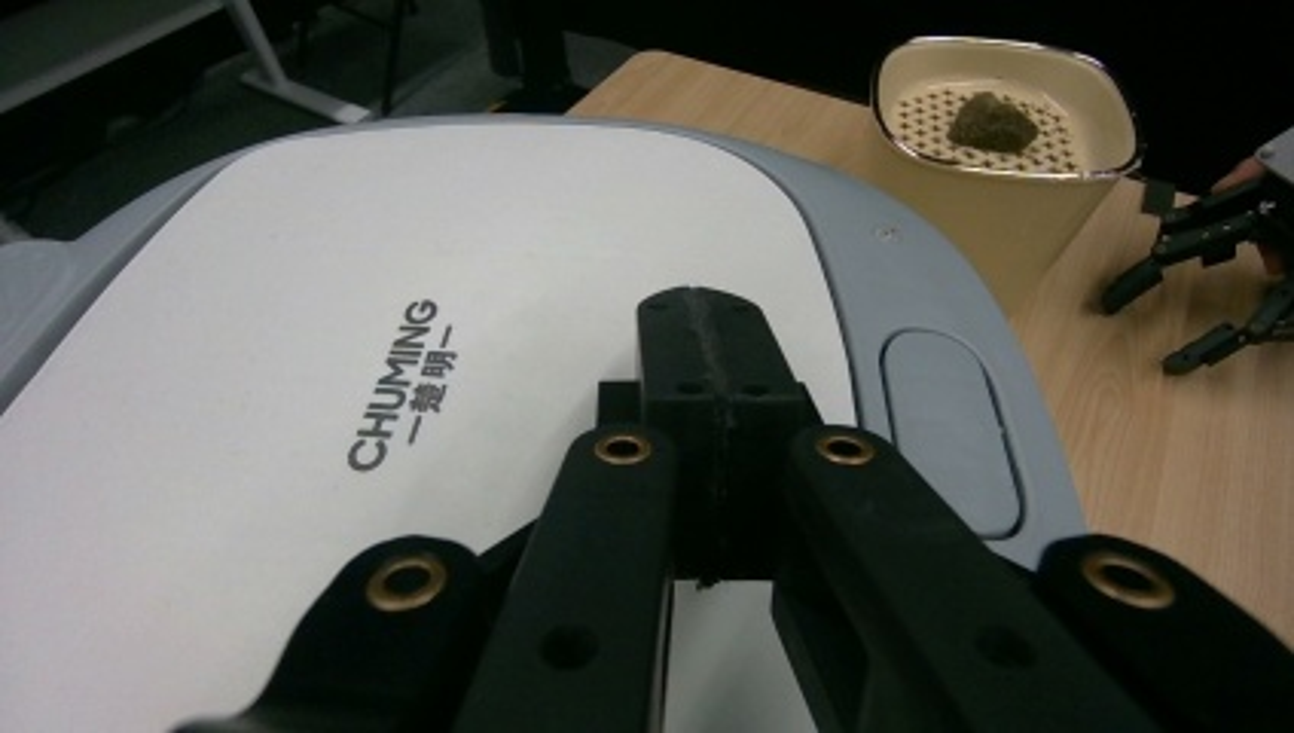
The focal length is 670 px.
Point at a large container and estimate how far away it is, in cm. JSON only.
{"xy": [1008, 203], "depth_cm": 35.8}
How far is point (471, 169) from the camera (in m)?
0.160
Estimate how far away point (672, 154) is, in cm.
16.1
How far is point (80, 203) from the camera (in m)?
1.624
